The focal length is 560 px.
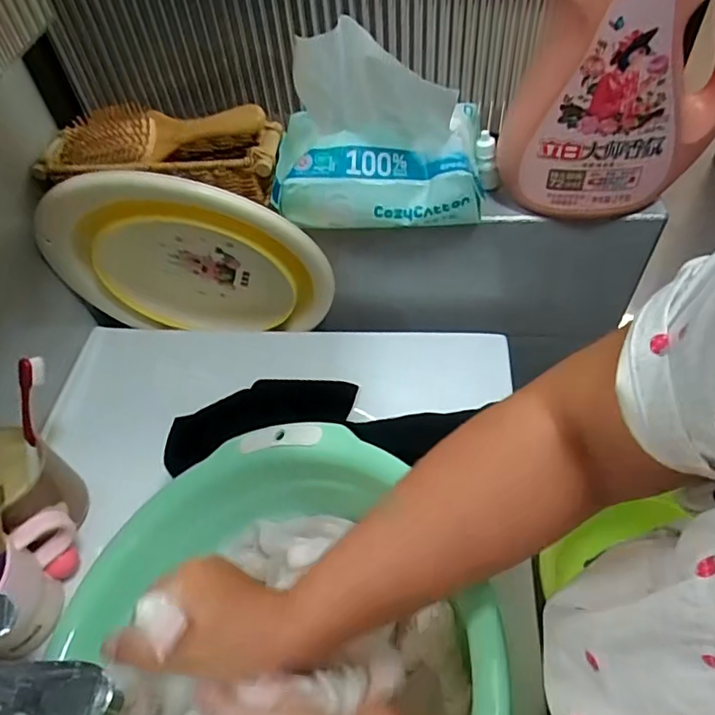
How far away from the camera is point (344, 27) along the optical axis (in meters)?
0.444

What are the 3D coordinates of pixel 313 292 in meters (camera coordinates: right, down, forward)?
(-0.047, -0.069, 0.606)

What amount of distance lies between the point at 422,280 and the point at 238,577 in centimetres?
39.8

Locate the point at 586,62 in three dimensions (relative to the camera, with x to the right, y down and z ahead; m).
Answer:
(0.174, -0.225, 0.431)

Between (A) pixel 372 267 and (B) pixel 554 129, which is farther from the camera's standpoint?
(A) pixel 372 267

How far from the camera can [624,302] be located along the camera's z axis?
25.83 inches

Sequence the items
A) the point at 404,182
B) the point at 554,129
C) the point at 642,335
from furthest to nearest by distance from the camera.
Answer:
the point at 404,182 > the point at 554,129 > the point at 642,335

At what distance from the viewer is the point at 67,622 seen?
18.34 inches

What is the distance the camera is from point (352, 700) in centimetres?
30.4

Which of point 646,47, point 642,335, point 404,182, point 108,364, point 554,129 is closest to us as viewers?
point 642,335

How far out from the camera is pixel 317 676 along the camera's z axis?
12.34 inches

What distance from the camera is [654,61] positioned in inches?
16.77

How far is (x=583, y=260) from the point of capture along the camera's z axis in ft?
2.003

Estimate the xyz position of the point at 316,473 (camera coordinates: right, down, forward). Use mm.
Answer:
(-36, 101, 492)

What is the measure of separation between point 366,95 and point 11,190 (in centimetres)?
35.7

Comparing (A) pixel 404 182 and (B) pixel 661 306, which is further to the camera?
(A) pixel 404 182

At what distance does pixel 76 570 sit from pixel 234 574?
9.94 inches

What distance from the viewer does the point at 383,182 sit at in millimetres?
525

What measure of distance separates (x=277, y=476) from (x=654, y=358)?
1.145 ft

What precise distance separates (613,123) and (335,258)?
287 millimetres

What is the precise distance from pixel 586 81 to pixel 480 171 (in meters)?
0.137

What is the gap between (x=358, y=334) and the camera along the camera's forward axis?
2.163 ft

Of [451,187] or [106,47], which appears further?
[106,47]
